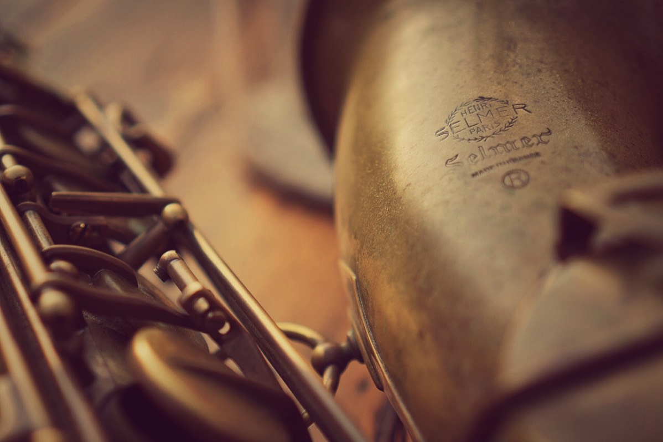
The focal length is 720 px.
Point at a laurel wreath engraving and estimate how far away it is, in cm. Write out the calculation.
Location: (489, 135)
Edges: (445, 120), (517, 119)
Size in the image = √((517 − 445)² + (120 − 119)²) = 72 px
Actual size ≈ 1.7 cm
Distance = focal length × actual size / size in the image = 720 × 1.7 / 72 = 17.0 cm
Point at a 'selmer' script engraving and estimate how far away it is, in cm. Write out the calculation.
Location: (501, 153)
Edges: (447, 166), (549, 140)
Size in the image = √((549 − 447)² + (166 − 140)²) = 105 px
Actual size ≈ 2.4 cm
Distance = focal length × actual size / size in the image = 720 × 2.4 / 105 = 16.5 cm
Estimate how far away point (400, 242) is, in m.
0.166
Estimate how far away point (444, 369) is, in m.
0.146
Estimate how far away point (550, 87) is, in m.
0.180
